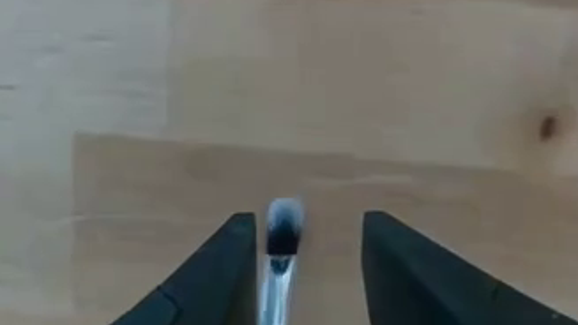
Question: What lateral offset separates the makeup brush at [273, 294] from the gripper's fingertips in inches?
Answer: Just about 0.3 inches to the left.

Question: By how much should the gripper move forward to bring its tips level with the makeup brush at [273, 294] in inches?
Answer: Approximately 0.4 inches.

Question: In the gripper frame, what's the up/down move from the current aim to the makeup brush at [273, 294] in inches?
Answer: 0.8 inches down relative to the gripper axis.

